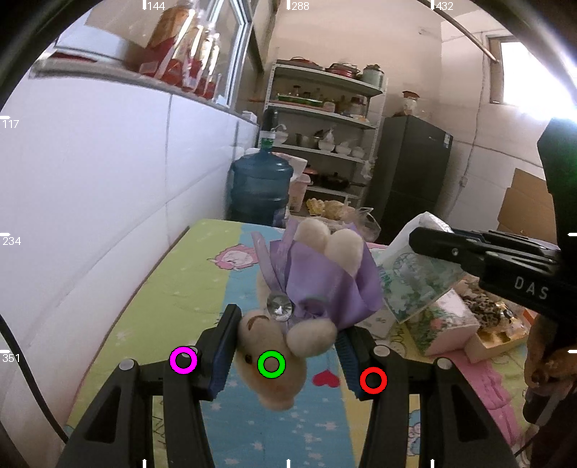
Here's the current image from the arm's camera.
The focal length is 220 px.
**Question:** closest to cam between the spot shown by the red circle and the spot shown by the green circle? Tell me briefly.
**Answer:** The spot shown by the red circle, I think.

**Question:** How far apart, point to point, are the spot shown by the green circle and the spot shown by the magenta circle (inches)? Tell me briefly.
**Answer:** Somewhere around 1.5 inches.

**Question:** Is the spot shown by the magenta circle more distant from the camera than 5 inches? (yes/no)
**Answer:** no

